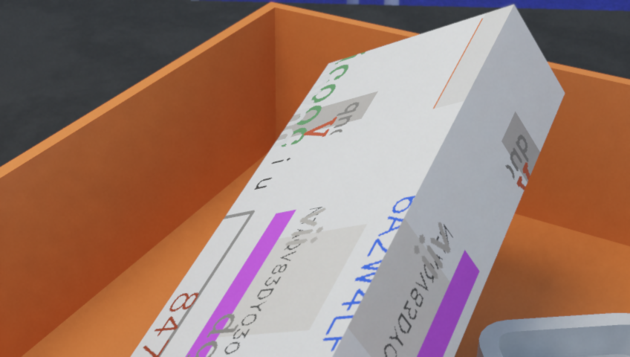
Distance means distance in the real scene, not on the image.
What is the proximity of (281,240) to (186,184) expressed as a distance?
0.425 feet

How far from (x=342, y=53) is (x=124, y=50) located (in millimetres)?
194

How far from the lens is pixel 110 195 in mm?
376

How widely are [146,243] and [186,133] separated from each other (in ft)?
0.159

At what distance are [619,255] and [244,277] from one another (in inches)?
7.33

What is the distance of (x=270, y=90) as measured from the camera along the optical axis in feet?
1.530

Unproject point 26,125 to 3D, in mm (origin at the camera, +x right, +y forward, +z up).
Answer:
(-148, 508, 27)

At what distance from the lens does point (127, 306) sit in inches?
14.89

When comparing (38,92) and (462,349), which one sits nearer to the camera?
(462,349)

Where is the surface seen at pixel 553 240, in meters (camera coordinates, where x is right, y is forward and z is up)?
(0.101, 0.419, -0.026)

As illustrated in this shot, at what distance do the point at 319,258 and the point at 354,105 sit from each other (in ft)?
0.272

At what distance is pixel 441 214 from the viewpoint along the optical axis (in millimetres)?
285

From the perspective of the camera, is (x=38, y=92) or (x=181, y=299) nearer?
(x=181, y=299)

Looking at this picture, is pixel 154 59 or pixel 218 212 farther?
pixel 154 59

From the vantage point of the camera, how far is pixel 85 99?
0.535m

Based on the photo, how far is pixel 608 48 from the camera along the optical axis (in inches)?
23.63

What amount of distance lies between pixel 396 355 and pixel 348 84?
0.436 feet

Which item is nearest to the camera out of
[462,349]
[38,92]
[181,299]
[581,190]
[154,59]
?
[181,299]

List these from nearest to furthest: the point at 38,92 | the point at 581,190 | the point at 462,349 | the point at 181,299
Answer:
the point at 181,299 < the point at 462,349 < the point at 581,190 < the point at 38,92

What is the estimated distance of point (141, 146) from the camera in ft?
1.264

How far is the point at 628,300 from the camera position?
0.385m

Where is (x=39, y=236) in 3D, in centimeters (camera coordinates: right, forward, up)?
(-9.6, 34.5, -2.0)

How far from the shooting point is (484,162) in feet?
1.003
